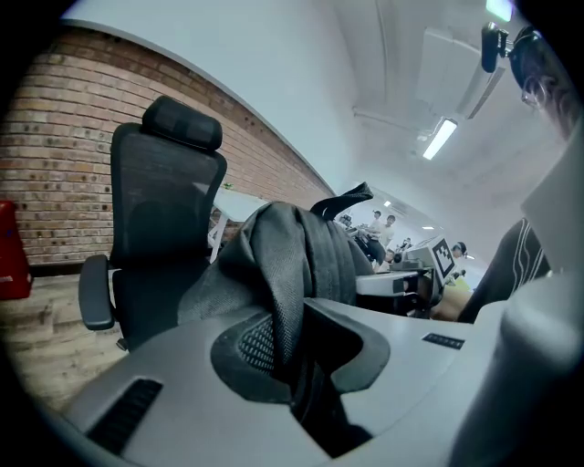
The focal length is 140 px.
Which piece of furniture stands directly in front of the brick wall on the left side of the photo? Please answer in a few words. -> A black office chair
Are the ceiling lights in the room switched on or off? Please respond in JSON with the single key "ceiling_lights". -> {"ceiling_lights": "on"}
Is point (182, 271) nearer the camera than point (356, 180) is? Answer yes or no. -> yes
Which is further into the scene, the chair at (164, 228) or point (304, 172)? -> point (304, 172)
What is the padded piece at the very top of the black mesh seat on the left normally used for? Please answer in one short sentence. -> It is normally used to support the head and neck of a seated person.
